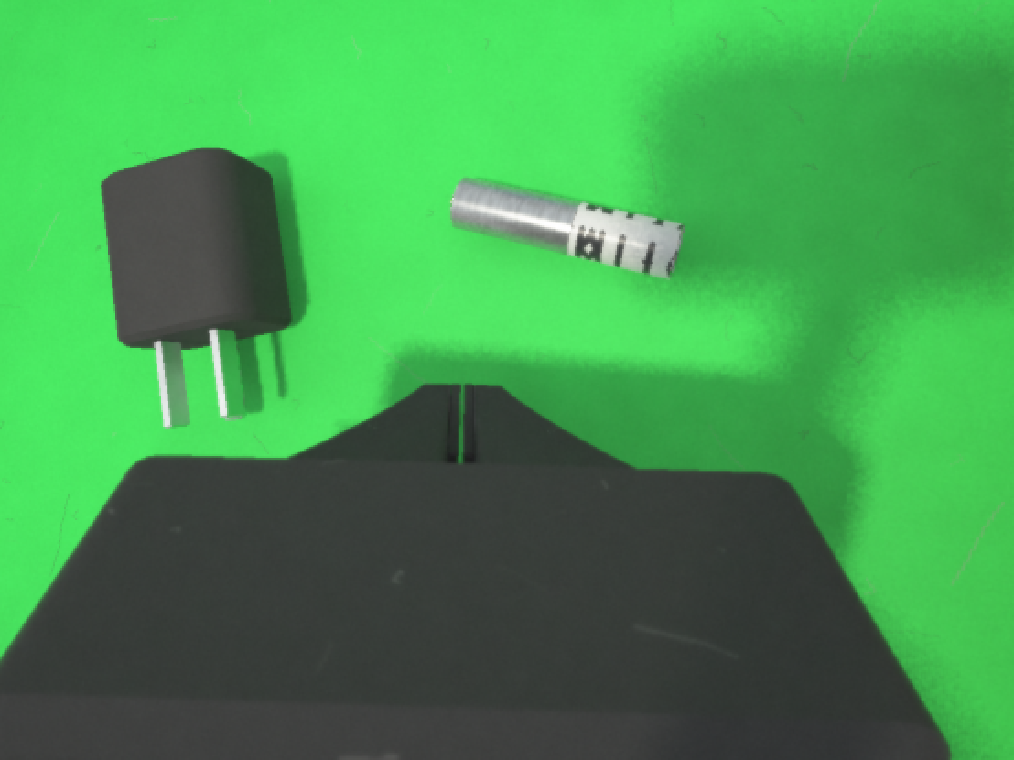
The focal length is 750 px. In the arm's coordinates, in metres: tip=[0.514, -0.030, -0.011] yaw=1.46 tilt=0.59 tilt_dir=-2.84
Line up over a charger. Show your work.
Charger: at (194, 266)
Where the gripper would land: (470, 398)
Error right in the picture: about -0.049 m
Error up in the picture: about 0.025 m
Picture right, in the arm's axes = (cos(yaw), sin(yaw)) = (cos(1.46), sin(1.46)) = (0.111, 0.994)
Picture up, in the arm's axes = (-sin(yaw), cos(yaw)) = (-0.994, 0.111)
Move = error right * picture right + error up * picture up = -0.049 * (0.111, 0.994) + 0.025 * (-0.994, 0.111) = (-0.030, -0.046) m
New position = tip + move = (0.514, -0.030) + (-0.030, -0.046) = (0.484, -0.076) m
Distance to move = sqrt((-0.030)^2 + (-0.046)^2) = 0.055 m
Lined up already (within 0.02 m)? 0.055 >= 0.02, so no
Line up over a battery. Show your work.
Battery: at (568, 226)
Where the gripper would land: (470, 398)
Error right in the picture: about 0.020 m
Error up in the picture: about 0.033 m
Picture right, in the arm's axes = (cos(yaw), sin(yaw)) = (cos(1.46), sin(1.46)) = (0.111, 0.994)
Picture up, in the arm's axes = (-sin(yaw), cos(yaw)) = (-0.994, 0.111)
Move = error right * picture right + error up * picture up = 0.020 * (0.111, 0.994) + 0.033 * (-0.994, 0.111) = (-0.031, 0.024) m
New position = tip + move = (0.514, -0.030) + (-0.031, 0.024) = (0.483, -0.006) m
Distance to move = sqrt((-0.031)^2 + 0.024^2) = 0.039 m
Lined up already (within 0.02 m)? 0.039 >= 0.02, so no
